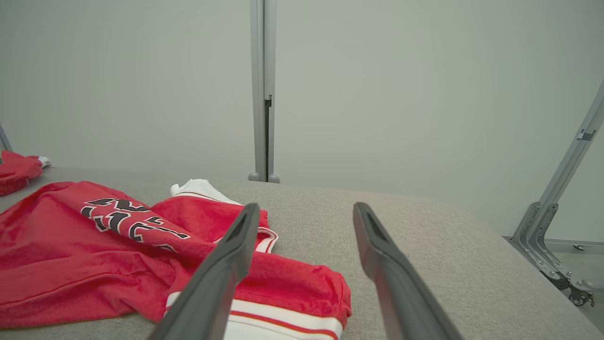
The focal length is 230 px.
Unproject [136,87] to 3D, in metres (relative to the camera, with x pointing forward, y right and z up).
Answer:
(0.722, -0.525, 0.322)

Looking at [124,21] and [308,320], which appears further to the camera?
[124,21]

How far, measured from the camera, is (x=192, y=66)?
0.693 meters

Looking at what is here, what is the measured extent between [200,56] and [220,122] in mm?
194

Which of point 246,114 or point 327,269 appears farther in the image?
point 246,114

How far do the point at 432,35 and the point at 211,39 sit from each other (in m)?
0.622

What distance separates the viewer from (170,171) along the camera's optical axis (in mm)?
818

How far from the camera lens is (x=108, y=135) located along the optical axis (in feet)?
2.609

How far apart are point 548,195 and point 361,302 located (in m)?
0.999

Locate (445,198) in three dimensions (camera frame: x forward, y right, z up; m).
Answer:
(0.827, 0.510, -0.032)

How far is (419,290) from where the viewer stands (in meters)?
0.064

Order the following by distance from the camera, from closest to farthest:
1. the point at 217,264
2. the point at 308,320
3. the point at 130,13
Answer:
the point at 217,264
the point at 308,320
the point at 130,13

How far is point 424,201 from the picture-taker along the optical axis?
1.575 ft

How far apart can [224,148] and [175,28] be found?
36.7 cm

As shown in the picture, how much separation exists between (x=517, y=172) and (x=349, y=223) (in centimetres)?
79.1

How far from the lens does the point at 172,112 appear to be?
2.466 ft

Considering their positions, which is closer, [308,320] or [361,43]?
[308,320]

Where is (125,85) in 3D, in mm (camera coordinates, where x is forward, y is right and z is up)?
(721, -559, 328)

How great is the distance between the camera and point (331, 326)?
168mm

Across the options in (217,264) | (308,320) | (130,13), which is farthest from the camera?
(130,13)

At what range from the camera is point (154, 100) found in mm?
737

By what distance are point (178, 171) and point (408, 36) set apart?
0.840 metres

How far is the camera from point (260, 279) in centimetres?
19.8
